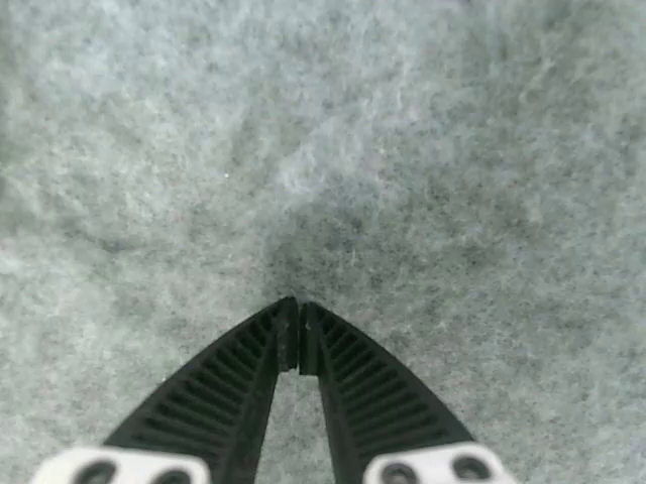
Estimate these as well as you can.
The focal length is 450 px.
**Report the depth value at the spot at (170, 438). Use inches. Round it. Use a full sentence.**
The distance from the camera to the spot at (170, 438) is 3 in.

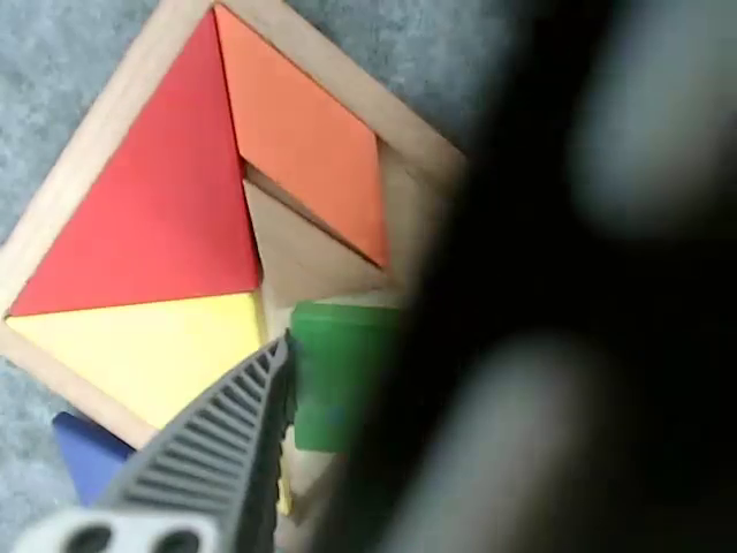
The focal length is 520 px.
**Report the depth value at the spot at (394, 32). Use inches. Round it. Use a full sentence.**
The distance from the camera to the spot at (394, 32) is 5 in.

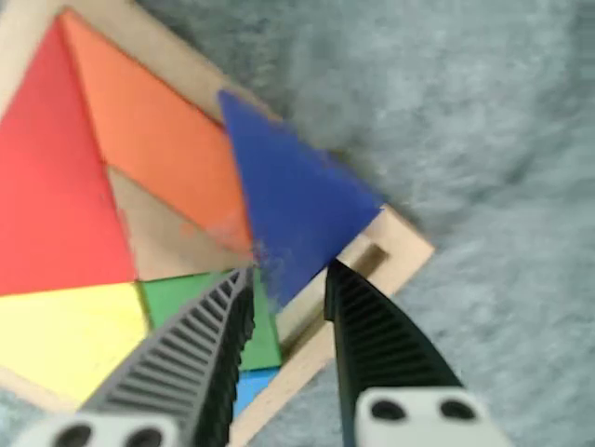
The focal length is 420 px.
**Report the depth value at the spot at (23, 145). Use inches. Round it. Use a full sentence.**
The distance from the camera to the spot at (23, 145) is 4 in.

